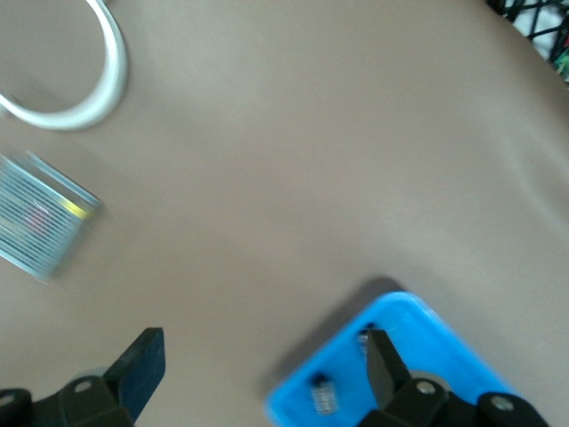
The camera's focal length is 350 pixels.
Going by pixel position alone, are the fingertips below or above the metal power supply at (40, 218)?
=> below
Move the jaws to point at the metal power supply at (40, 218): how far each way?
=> left by 0.285 m, then up by 0.039 m
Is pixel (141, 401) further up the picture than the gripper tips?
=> no
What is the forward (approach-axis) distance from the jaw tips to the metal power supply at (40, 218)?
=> 0.248 m
